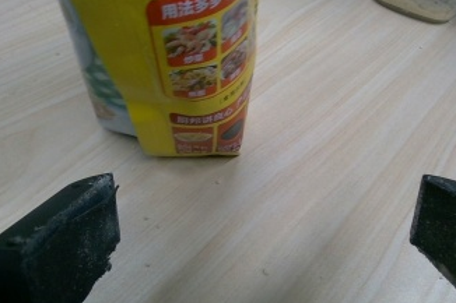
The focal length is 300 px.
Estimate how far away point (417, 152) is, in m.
0.172
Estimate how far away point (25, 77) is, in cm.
17.9
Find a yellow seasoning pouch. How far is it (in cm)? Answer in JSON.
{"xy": [164, 48], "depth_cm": 8.2}
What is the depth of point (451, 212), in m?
0.077
